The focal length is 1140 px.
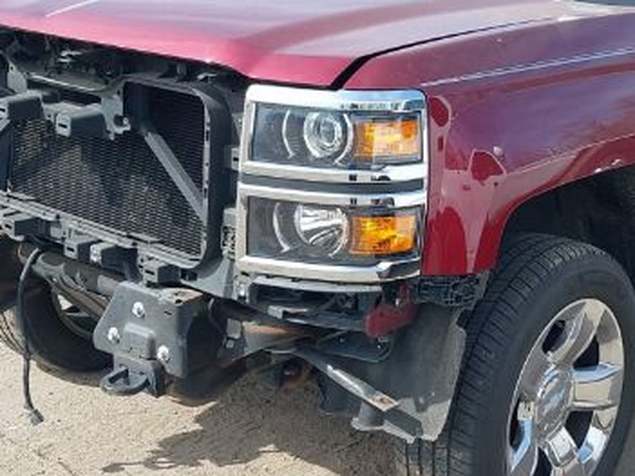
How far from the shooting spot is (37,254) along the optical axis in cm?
345

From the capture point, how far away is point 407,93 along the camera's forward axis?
2604mm

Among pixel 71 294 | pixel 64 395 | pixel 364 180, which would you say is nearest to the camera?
pixel 364 180

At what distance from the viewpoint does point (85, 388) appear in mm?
4441

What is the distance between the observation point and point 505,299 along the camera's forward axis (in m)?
2.95

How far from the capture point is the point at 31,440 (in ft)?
13.2

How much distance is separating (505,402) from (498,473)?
200mm

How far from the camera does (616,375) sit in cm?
337

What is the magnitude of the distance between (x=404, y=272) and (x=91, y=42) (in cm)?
98

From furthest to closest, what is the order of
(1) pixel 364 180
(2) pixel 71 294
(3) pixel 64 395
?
(3) pixel 64 395 → (2) pixel 71 294 → (1) pixel 364 180

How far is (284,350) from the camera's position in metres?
2.95

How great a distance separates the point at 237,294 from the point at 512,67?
889 millimetres

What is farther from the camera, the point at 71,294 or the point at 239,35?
the point at 71,294

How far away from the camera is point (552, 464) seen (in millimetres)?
3291

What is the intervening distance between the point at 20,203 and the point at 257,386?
137 cm

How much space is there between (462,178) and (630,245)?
1.11 metres

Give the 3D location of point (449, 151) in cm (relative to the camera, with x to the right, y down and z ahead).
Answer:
(31, -21, 267)

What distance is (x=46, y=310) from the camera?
407 centimetres

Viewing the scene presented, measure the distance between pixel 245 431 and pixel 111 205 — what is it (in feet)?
4.10

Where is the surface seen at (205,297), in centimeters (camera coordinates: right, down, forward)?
(-27, 15, 291)

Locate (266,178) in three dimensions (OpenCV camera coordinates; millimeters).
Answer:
(-114, -139, 2671)

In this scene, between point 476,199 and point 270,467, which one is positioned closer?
point 476,199
